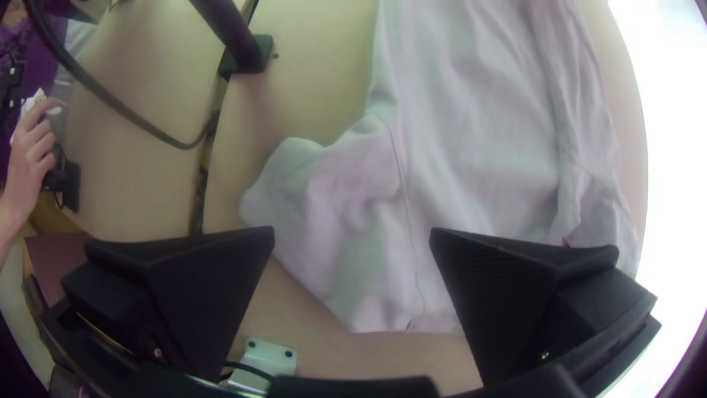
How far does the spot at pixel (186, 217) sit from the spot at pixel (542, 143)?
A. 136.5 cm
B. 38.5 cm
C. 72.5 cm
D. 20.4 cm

B. 38.5 cm

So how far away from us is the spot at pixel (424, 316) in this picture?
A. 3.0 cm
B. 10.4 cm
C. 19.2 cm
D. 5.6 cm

C. 19.2 cm

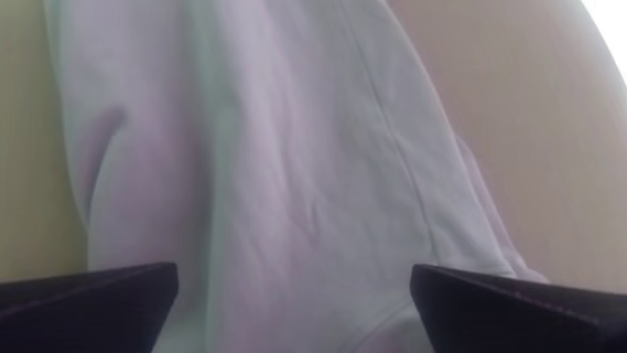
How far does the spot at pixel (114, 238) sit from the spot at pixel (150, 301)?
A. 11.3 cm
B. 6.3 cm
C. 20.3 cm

B. 6.3 cm

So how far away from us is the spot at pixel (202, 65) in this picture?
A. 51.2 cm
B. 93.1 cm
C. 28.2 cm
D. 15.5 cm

D. 15.5 cm

